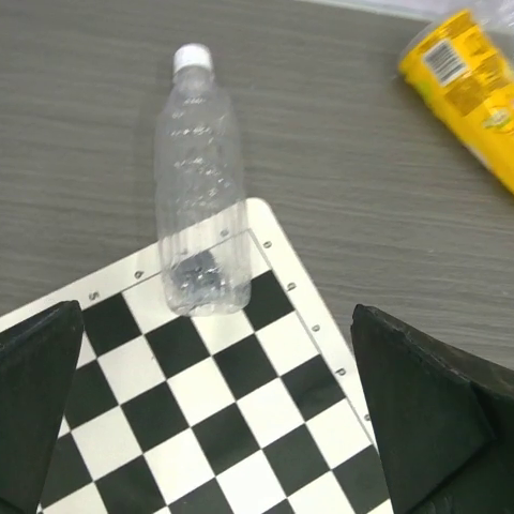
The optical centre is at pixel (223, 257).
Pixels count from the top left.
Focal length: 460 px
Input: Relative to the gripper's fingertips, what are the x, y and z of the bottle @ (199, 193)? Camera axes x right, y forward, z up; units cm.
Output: (-1.4, 17.6, 6.4)
